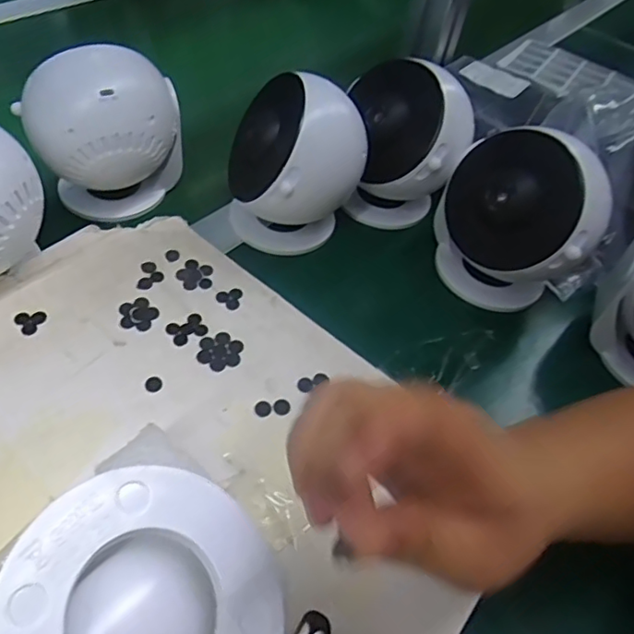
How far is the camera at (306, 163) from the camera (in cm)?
43.3
